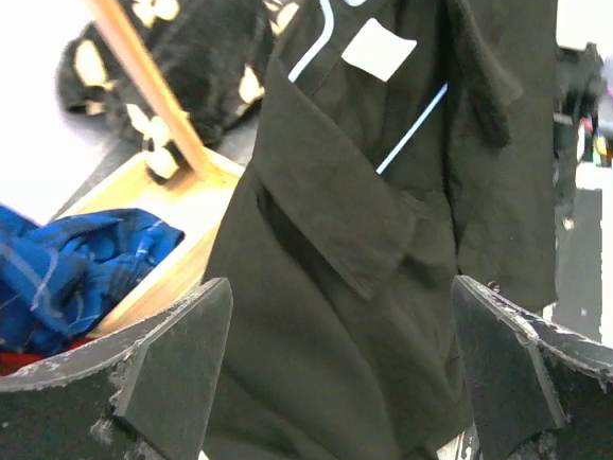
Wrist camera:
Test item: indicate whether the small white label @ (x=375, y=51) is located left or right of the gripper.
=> right
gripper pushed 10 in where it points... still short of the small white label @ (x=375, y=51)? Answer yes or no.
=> no
